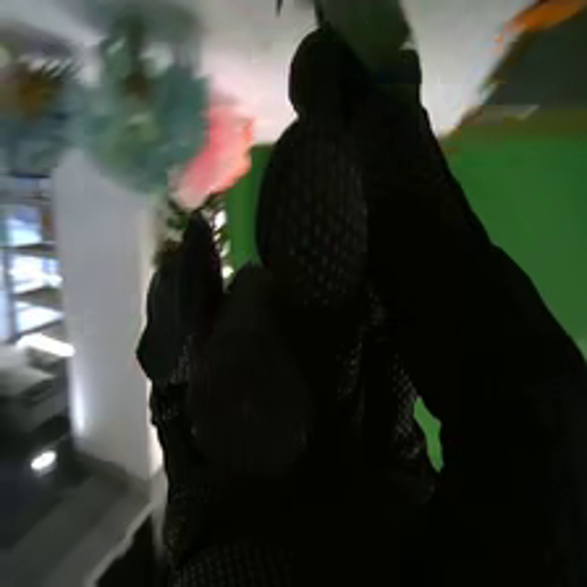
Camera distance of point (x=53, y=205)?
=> 2.95m, roughly.
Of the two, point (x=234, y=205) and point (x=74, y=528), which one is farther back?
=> Point (x=74, y=528) is further.
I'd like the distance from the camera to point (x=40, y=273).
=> It's 3.96m away.
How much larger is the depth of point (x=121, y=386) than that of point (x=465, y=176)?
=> I'd say 1.89m.
